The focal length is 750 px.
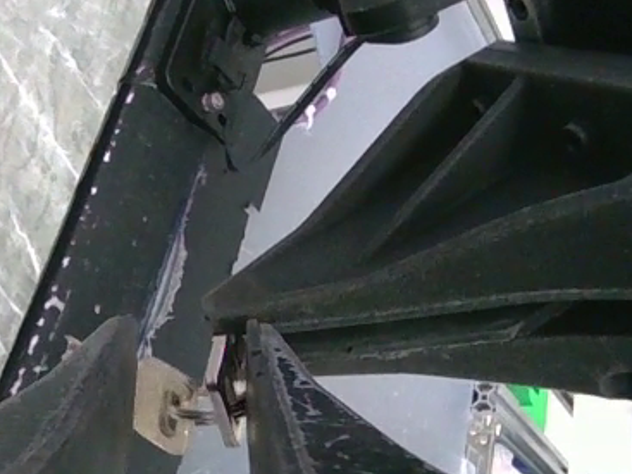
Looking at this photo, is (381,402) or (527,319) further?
(381,402)

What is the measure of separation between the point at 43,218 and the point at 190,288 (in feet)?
0.34

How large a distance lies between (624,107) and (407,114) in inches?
1.85

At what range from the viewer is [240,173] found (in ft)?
1.51

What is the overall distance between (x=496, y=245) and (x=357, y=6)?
0.30 m

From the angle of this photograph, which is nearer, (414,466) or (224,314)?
(414,466)

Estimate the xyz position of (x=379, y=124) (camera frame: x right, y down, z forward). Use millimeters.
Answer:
(50, -92, 628)

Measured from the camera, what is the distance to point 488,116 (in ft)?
0.48

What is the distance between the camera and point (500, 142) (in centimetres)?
14.8

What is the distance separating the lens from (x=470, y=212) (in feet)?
0.48

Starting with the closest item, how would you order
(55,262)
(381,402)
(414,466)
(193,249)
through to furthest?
(414,466)
(55,262)
(193,249)
(381,402)

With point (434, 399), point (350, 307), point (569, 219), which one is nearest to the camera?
point (569, 219)

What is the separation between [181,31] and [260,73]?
79 millimetres

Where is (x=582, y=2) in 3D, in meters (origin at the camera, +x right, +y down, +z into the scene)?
(0.051, -0.045, 0.152)

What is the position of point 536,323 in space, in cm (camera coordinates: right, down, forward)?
(3.7, 1.5, 13.1)

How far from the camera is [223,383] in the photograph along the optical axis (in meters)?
0.15

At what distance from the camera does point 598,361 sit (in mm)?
128

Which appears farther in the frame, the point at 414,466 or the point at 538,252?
the point at 538,252

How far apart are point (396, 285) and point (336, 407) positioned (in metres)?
0.04

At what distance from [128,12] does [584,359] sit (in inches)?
13.15

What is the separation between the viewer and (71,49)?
14.14 inches

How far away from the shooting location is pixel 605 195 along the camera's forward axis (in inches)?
4.41

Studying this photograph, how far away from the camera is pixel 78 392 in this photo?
0.326ft
